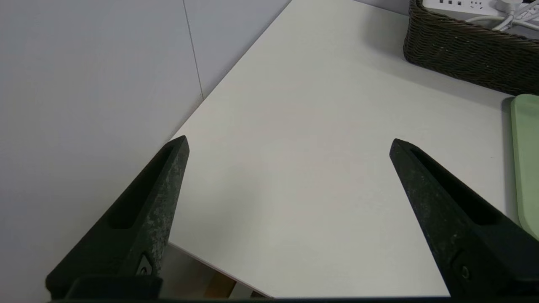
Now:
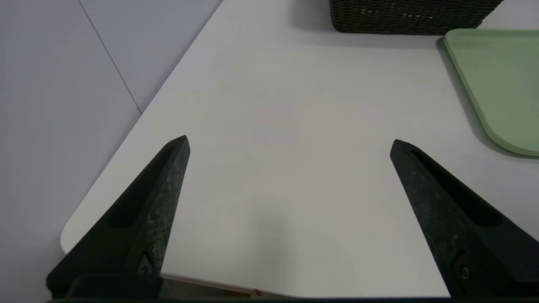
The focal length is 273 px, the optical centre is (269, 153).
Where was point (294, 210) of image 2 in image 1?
[319, 236]
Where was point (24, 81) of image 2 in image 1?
[125, 69]
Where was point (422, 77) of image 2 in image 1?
[475, 137]
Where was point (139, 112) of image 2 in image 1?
[201, 97]
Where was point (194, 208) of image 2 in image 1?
[235, 209]
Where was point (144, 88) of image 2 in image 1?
[211, 75]
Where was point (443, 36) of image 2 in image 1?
[512, 96]
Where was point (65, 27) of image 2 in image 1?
[165, 20]
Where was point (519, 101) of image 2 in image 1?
out of view
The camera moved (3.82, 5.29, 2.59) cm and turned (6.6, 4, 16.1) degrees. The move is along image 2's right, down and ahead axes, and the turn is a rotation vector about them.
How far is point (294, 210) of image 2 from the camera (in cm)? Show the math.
Match in image 1: (319, 236)
Lens distortion: small
With the camera's turn undone = (319, 236) rotated by (-6.6, -4, -16.1) degrees = (327, 255)
Shift in y = 255 - 210 = 45 px
Pixels from centre = 255 - 153 = 102 px
Depth = (focal length × move down - pixels from centre × move ahead) / shift = (273 × 5.29 - 102 × 2.59) / 45 = (1444.17 - 264.18) / 45 = 1179.99 / 45 = 26.2 cm
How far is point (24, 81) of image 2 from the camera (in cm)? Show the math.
Match in image 1: (125, 69)
Lens distortion: small
With the camera's turn undone = (125, 69) rotated by (-6.6, -4, -16.1) degrees = (89, 146)
Shift in x = 89 - 24 = 65 px
Pixels from centre = 89 - 269 = -180 px
Depth = (focal length × move right - pixels from centre × move ahead) / shift = (273 × 3.82 - (-180) × 2.59) / 65 = (1042.86 - (-466.2)) / 65 = 1509.06 / 65 = 23.2 cm
